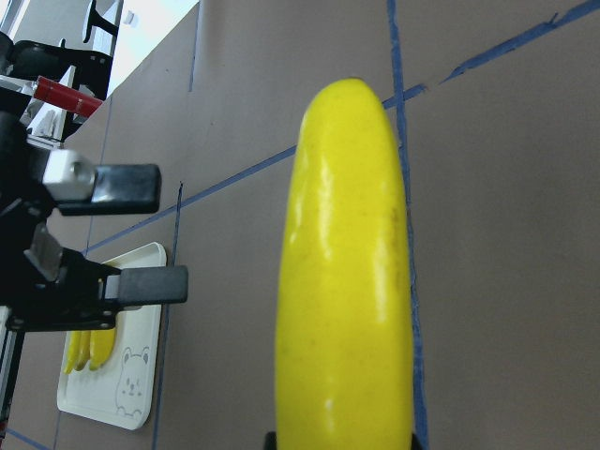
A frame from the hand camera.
what is distance of the point at (419, 273) to the camera
(Unit: cm) Number only.
34

what is distance of the point at (312, 292) to the camera
(Unit: cm) Number only.
11

what is distance of the point at (458, 175) to the camera
(Unit: cm) Number only.
33

what is distance of the point at (473, 233) to the camera
(Unit: cm) Number only.
31

